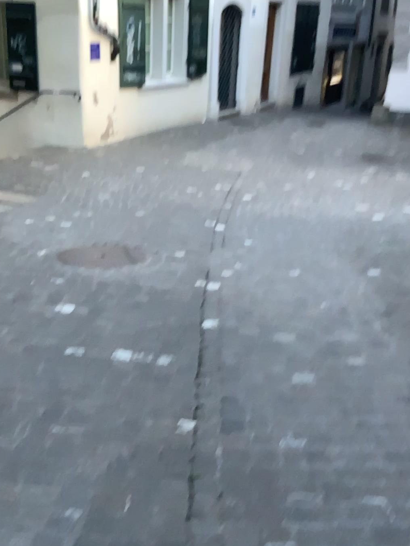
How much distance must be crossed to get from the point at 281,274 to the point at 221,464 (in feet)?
8.38

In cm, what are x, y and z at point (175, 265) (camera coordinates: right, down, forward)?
(-22, -6, 484)

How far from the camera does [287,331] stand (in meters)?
3.62

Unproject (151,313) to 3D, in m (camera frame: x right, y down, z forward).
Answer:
(-0.32, 0.24, 3.83)

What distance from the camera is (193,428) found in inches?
100

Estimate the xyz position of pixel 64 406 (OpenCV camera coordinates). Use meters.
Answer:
(-0.57, 0.54, 2.64)

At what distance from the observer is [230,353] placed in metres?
3.32

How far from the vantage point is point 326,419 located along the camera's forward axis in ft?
8.65

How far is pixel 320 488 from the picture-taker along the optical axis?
85.7 inches

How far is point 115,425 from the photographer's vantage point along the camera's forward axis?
2.53 meters

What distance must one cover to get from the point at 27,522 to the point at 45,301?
2.07 meters

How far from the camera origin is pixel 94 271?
14.8 ft

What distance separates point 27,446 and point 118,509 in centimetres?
49

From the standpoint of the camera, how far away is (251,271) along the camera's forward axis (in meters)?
4.78

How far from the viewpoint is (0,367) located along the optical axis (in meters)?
2.95
